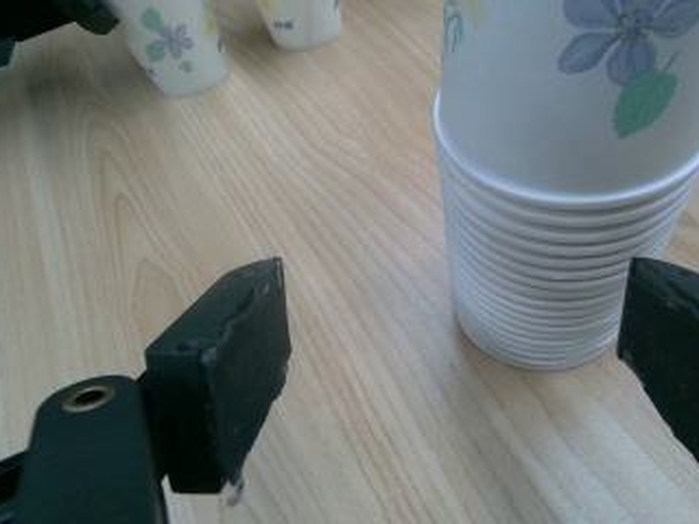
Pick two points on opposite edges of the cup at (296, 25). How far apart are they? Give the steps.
Actual size ≈ 5.2 cm
Endpoints: (267, 25), (341, 25)
Size in the image = 341 - 267 = 74 px
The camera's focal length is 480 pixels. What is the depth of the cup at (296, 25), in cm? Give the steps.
Depth = focal length * actual size / size in the image = 480 * 5.2 / 74 = 33.7 cm
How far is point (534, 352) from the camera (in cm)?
17.1
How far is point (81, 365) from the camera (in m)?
0.209
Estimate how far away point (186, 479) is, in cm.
6.8
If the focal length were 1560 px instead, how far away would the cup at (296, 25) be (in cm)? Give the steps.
Depth = focal length * actual size / size in the image = 1560 * 5.2 / 74 = 109.6 cm
